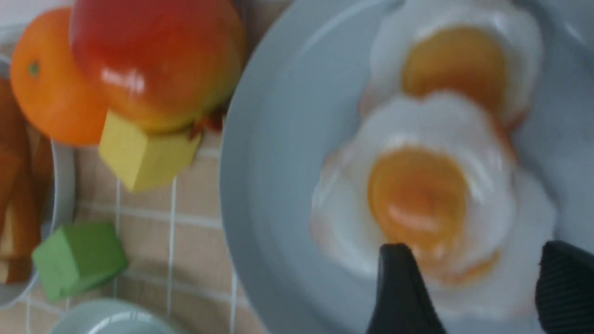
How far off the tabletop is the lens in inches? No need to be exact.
8 inches.
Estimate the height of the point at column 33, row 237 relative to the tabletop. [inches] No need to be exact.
1 inch.
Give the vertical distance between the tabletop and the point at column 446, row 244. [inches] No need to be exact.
1 inch.
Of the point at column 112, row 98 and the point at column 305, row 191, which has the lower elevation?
The point at column 305, row 191.
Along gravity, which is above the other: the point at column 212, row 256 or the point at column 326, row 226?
The point at column 326, row 226.
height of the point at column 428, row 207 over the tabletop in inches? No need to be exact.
1 inch.
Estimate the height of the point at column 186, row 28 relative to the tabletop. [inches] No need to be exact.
2 inches.
